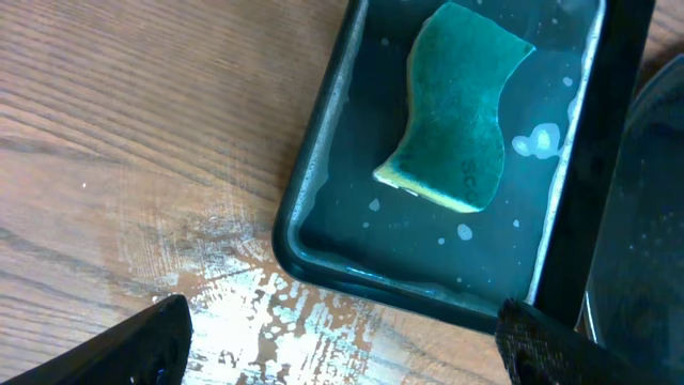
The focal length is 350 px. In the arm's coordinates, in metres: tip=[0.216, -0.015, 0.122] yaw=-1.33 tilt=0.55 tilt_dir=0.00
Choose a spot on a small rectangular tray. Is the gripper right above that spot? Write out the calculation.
Small rectangular tray: pixel (369, 242)
Where the gripper would land: (314, 265)
Error right in the picture ≈ 0.035 m
Error up in the picture ≈ 0.012 m
Picture right, in the arm's axes = (cos(yaw), sin(yaw)) = (cos(-1.33), sin(-1.33)) = (0.238, -0.971)
Picture up, in the arm's axes = (-sin(yaw), cos(yaw)) = (0.971, 0.238)
Move = error right · picture right + error up · picture up = 0.035 · (0.238, -0.971) + 0.012 · (0.971, 0.238) = (0.020, -0.031) m
New position = tip + move = (0.216, -0.015) + (0.020, -0.031) = (0.236, -0.046) m
Length of the move = √(0.020² + (-0.031)²) = 0.037 m
Lined up (within 0.02 m)? 0.037 ≥ 0.02, so no
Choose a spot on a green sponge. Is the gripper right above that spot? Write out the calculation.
Green sponge: pixel (445, 164)
Where the gripper would land: (314, 265)
Error right in the picture ≈ 0.075 m
Error up in the picture ≈ 0.060 m
Picture right, in the arm's axes = (cos(yaw), sin(yaw)) = (cos(-1.33), sin(-1.33)) = (0.238, -0.971)
Picture up, in the arm's axes = (-sin(yaw), cos(yaw)) = (0.971, 0.238)
Move = error right · picture right + error up · picture up = 0.075 · (0.238, -0.971) + 0.060 · (0.971, 0.238) = (0.076, -0.059) m
New position = tip + move = (0.216, -0.015) + (0.076, -0.059) = (0.292, -0.074) m
Length of the move = √(0.076² + (-0.059)²) = 0.096 m
Lined up (within 0.02 m)? 0.096 ≥ 0.02, so no
